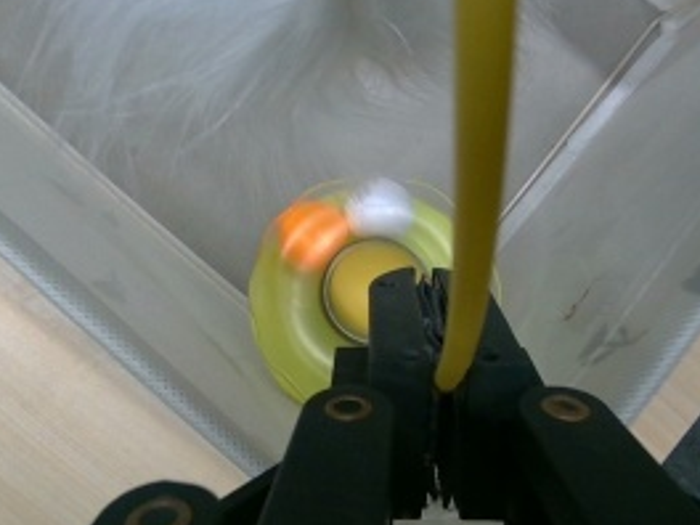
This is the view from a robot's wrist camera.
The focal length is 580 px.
camera to the point at x=107, y=123 distance pls
[1] 438mm
[2] 307mm
2
Work out how far the point at x=621, y=160 is from the point at x=338, y=144.
[1] 141mm
[2] 216mm
1
Camera distance of the point at x=338, y=144?
[1] 1158mm
[2] 308mm
[3] 597mm
[4] 2244mm
2
